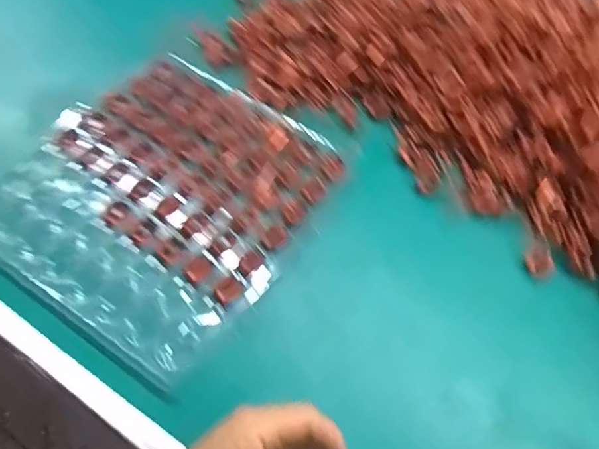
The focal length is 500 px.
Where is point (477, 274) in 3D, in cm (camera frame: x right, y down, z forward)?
(17.3, 4.8, 47.6)

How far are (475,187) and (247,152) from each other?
0.239 metres

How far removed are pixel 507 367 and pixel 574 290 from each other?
0.100 metres

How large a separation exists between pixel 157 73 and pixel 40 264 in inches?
9.38

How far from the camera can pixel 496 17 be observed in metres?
0.528

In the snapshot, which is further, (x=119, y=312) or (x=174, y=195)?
(x=174, y=195)

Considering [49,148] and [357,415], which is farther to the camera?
[49,148]

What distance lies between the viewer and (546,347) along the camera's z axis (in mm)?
444

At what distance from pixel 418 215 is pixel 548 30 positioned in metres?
0.242

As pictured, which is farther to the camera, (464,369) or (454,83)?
(454,83)

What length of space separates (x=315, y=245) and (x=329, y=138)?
131mm

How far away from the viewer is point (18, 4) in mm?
902

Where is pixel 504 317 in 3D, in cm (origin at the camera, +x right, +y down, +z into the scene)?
(19.3, 8.7, 46.0)

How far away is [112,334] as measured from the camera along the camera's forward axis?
1.395ft

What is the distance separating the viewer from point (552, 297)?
18.15 inches

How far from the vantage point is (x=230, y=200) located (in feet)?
1.605

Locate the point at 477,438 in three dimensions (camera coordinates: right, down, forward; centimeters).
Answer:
(15.6, 18.6, 43.0)

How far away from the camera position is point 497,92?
513 millimetres

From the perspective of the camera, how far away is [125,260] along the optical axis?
1.514 ft

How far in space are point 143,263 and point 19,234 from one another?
117 millimetres

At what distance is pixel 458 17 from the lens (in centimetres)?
53.3
